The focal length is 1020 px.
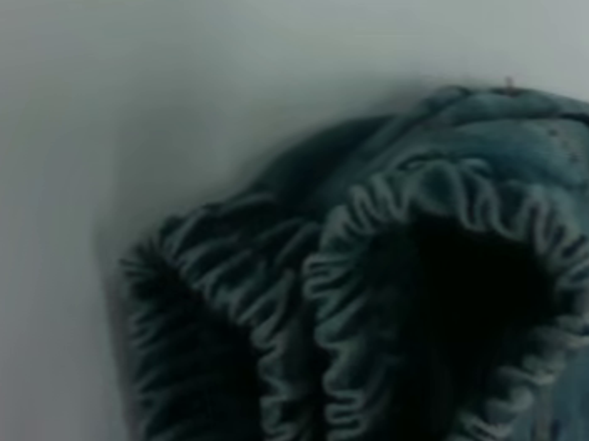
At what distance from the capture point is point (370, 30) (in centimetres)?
29.3

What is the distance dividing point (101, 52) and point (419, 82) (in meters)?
0.124

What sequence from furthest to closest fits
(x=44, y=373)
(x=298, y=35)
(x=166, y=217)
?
(x=298, y=35)
(x=166, y=217)
(x=44, y=373)

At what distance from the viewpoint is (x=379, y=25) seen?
11.70 inches

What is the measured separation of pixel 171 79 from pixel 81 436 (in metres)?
0.082

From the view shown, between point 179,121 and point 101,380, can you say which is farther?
point 179,121

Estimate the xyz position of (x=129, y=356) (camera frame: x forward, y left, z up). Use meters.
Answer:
(0.199, 0.032, -0.027)

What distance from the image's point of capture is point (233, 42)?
0.245 meters

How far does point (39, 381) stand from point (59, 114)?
0.174 feet

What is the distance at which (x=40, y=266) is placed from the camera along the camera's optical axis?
7.42 inches

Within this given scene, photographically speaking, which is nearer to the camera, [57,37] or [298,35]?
[57,37]

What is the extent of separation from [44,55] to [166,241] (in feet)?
0.147

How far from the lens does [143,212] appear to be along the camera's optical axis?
0.693 feet

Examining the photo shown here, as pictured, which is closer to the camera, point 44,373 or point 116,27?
point 44,373

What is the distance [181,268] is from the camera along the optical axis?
194 millimetres

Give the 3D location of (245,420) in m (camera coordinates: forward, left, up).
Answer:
(0.198, 0.010, -0.039)

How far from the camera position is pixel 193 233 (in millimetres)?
198

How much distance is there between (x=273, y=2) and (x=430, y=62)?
0.237ft

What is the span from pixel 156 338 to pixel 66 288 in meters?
0.020

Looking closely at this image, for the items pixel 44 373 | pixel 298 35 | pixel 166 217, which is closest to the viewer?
pixel 44 373

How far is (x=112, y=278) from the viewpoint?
0.660 feet

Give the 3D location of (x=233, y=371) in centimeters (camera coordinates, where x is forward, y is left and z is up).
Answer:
(20.0, 1.2, -3.0)

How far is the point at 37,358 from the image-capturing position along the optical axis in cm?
18.4
